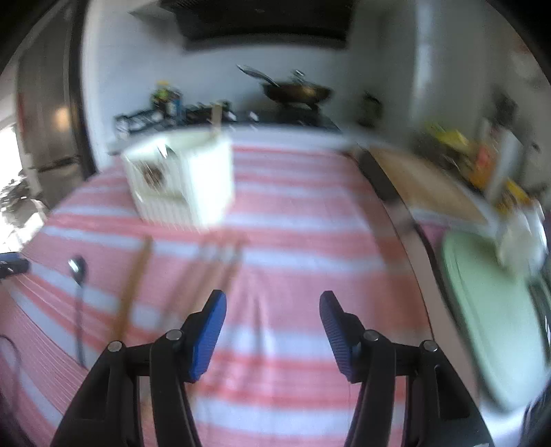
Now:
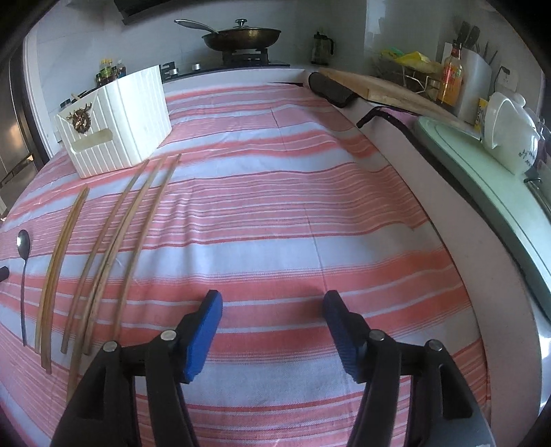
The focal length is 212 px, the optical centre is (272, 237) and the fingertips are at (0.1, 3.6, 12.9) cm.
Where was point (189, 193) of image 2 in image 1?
[257, 284]
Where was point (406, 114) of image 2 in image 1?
[436, 229]
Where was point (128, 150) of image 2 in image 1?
[196, 217]
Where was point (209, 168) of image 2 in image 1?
[274, 262]
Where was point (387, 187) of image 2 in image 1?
[407, 295]
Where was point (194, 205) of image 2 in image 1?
[263, 297]
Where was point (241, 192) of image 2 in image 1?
[299, 291]
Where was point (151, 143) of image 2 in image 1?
[217, 212]
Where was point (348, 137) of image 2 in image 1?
[385, 236]
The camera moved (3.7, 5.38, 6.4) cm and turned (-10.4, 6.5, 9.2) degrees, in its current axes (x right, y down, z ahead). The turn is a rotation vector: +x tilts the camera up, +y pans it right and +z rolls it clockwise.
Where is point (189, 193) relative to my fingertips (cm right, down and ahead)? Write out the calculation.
Same point in image 1: (257, 284)
Lens distortion: small
Corrected for the turn = (257, 284) rotated by (10.4, -6.5, -9.2) degrees = (238, 249)
Parallax in y = 249 - 193 = 56 px
Pixels from centre = 249 - 237 = 12 px
Depth = (focal length * move down - pixels from centre * move ahead) / parallax = (212 * 5.38 - 12 * 6.4) / 56 = (1140.56 - 76.8) / 56 = 1063.76 / 56 = 19.0 cm
Right of the camera ~ -7.9 cm
Down from the camera ~ -4.2 cm
From the fingertips = (right, down, depth) - fingertips = (-7.9, -4.2, 19.0) - (0.1, 3.6, 12.9) = (-8.0, -7.8, 6.1) cm
Between the fingers? no
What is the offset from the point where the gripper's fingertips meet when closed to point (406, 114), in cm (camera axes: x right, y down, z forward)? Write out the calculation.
Same point in image 1: (436, 229)
Lens distortion: too large to triangulate
Estimated depth ~ 18.7 cm
Right of the camera ~ 16.3 cm
Down from the camera ~ -15.0 cm
From the fingertips = (right, down, depth) - fingertips = (16.3, -15.0, 18.7) - (0.1, 3.6, 12.9) = (16.2, -18.6, 5.8) cm
Between the fingers? no
